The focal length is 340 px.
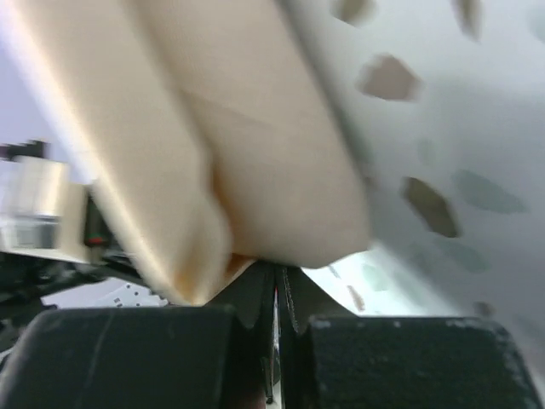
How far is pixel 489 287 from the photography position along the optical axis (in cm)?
8.9

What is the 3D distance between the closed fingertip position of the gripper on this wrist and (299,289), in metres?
0.059

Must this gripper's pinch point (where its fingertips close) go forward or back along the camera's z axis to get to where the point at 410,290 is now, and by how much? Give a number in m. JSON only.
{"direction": "back", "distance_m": 0.021}

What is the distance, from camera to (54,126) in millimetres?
644

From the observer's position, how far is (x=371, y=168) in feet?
0.355

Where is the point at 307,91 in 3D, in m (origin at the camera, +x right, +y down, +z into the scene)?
(0.008, -0.032, 0.090)

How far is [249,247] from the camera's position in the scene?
105 millimetres

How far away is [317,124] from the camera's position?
3.57 inches

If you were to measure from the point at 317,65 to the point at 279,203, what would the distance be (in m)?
0.046

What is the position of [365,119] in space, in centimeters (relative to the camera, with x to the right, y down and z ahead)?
(2.5, -2.6, 9.7)

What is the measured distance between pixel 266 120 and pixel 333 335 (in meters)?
0.064

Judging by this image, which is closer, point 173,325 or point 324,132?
point 173,325

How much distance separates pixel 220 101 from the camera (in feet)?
0.275

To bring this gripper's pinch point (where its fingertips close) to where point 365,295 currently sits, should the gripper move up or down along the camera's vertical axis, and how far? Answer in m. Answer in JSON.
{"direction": "down", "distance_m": 0.027}

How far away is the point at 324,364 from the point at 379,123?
0.076 m

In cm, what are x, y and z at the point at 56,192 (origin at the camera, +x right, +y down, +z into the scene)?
(-12.3, -0.9, 18.3)

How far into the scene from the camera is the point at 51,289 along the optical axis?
270 mm

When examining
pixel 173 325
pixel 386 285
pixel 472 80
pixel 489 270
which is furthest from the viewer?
pixel 386 285

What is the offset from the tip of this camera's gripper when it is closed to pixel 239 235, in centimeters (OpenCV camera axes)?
(-1.1, -1.0, -4.8)

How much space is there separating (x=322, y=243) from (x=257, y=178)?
0.027m

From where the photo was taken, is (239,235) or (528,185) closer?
(528,185)

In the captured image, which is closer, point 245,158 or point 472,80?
point 472,80

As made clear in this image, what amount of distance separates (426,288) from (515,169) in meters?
0.064

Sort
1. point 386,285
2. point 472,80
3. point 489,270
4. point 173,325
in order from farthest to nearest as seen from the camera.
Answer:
point 386,285 → point 489,270 → point 472,80 → point 173,325

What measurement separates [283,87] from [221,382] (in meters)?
0.072

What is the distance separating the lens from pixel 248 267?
109mm

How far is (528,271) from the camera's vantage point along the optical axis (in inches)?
2.96
